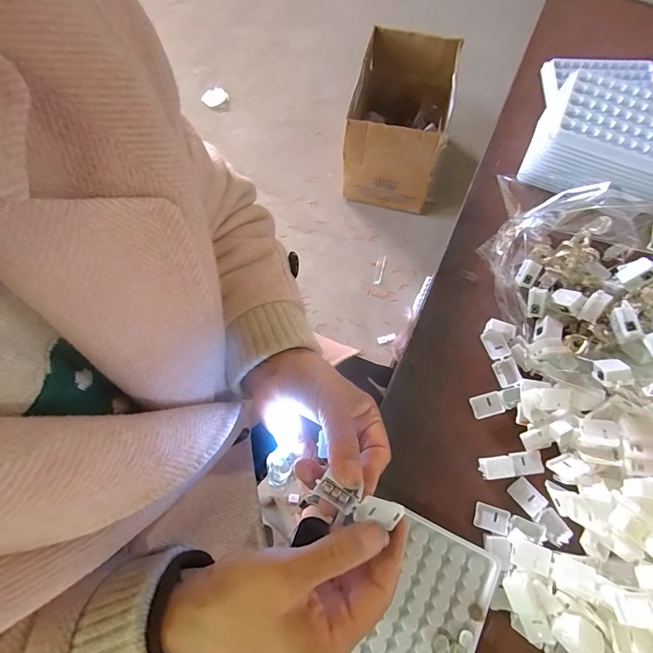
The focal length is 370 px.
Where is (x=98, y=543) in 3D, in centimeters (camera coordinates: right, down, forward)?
(-12.7, 12.1, 20.5)

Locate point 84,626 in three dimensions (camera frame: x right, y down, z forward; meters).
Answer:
(-0.141, 0.175, 0.212)

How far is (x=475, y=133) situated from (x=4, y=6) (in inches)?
55.60

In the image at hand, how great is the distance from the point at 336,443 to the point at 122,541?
141mm

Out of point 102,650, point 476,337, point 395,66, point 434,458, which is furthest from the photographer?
point 395,66

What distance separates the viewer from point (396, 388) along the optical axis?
34.4 cm

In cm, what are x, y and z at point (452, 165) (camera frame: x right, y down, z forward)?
(44.7, -56.9, 129.9)

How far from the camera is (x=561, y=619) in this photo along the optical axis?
26.0 centimetres

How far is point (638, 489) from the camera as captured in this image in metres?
0.249

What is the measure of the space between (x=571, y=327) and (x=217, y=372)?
32.5 cm

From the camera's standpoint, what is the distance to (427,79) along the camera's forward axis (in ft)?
3.939

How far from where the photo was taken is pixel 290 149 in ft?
4.614

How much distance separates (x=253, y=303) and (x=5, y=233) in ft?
0.558

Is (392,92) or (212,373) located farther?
(392,92)

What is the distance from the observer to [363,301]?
3.810 ft

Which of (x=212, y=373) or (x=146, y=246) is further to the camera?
(x=212, y=373)

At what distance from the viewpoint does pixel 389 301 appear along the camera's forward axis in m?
1.155

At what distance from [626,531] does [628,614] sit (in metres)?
0.052

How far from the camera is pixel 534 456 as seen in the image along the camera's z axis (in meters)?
0.322

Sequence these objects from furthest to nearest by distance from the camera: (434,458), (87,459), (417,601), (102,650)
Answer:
1. (434,458)
2. (417,601)
3. (102,650)
4. (87,459)

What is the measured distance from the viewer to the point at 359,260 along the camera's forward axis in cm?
119.9

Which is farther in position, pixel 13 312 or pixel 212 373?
pixel 212 373

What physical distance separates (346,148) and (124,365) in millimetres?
1041
